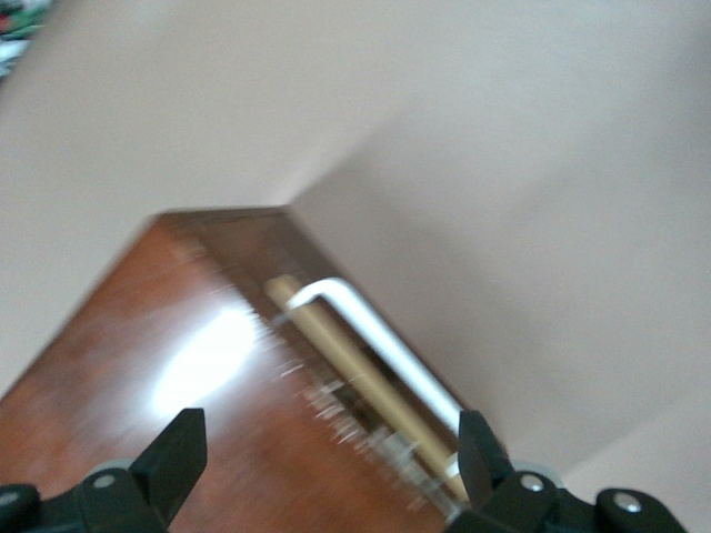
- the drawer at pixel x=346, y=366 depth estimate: 29 cm
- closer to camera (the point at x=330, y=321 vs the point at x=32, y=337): the point at x=330, y=321
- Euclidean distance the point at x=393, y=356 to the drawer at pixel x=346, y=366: 3 cm
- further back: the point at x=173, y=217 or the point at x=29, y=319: the point at x=29, y=319
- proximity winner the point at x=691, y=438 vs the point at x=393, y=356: the point at x=393, y=356
